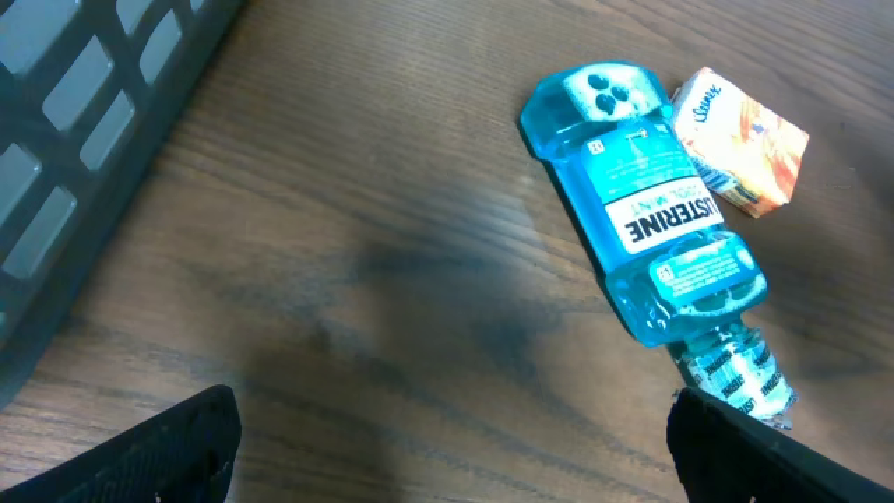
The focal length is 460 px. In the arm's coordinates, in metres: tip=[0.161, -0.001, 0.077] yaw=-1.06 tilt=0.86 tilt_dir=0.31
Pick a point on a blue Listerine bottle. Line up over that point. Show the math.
Blue Listerine bottle: at (685, 277)
Going straight down, the gripper lands at: (394, 422)
Offset right in the image ≈ 0.114 m
Offset up in the image ≈ 0.058 m
Image right, in the arm's axes = (cos(yaw), sin(yaw)) = (cos(-1.06), sin(-1.06)) = (0.489, -0.872)
Image up, in the arm's axes = (-sin(yaw), cos(yaw)) = (0.872, 0.489)
Move = offset right × image right + offset up × image up = 0.114 × (0.489, -0.872) + 0.058 × (0.872, 0.489) = (0.106, -0.071) m
New position = tip + move = (0.161, -0.001) + (0.106, -0.071) = (0.267, -0.072) m
Length of the move = √(0.106² + (-0.071)²) = 0.128 m
Lined up already (within 0.02 m)? 0.128 ≥ 0.02, so no
